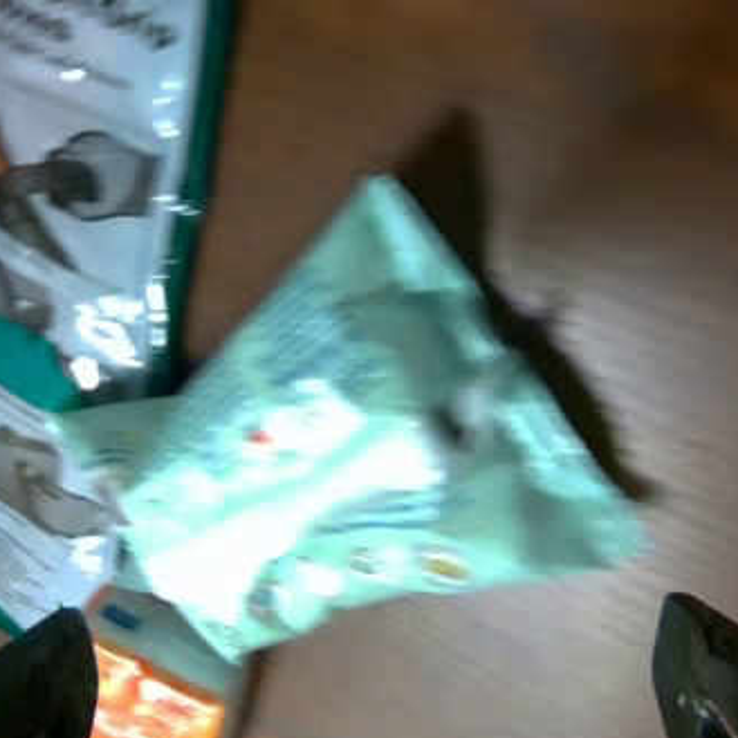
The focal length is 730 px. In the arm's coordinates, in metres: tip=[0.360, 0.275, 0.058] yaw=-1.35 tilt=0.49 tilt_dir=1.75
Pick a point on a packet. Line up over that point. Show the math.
Packet: at (364, 469)
Going straight down, the gripper lands at: (475, 512)
Offset right in the picture: about -0.019 m
Offset up in the picture: about 0.006 m
Picture right, in the arm's axes = (cos(yaw), sin(yaw)) = (cos(-1.35), sin(-1.35)) = (0.219, -0.976)
Picture up, in the arm's axes = (-sin(yaw), cos(yaw)) = (0.976, 0.219)
Move = offset right * picture right + offset up * picture up = -0.019 * (0.219, -0.976) + 0.006 * (0.976, 0.219) = (0.002, 0.020) m
New position = tip + move = (0.360, 0.275) + (0.002, 0.020) = (0.362, 0.295) m
Distance to move = sqrt(0.002^2 + 0.020^2) = 0.02010 m
Lined up before moving (within 0.02 m)? 0.02010 >= 0.02, so no
